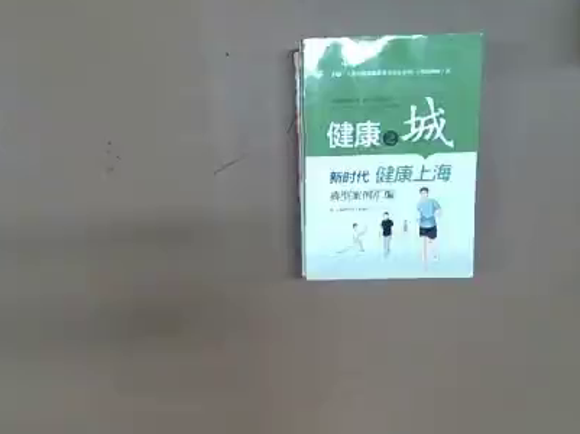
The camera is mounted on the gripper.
**From this photo, how wide is the book at pixel (388, 104)? Measure in m. Round it.**
0.18 m

